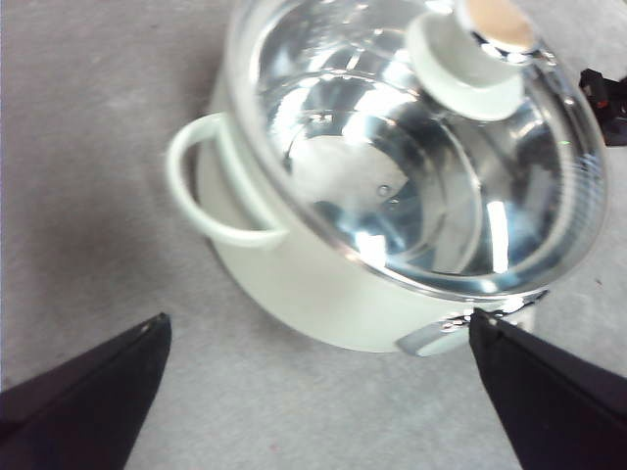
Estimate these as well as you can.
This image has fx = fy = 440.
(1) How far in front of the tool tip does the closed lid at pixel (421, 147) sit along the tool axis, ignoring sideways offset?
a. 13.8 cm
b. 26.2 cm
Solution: b
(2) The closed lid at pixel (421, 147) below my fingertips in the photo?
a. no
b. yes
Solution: a
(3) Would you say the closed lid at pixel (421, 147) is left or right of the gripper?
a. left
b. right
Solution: b
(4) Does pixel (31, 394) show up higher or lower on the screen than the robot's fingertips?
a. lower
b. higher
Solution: a
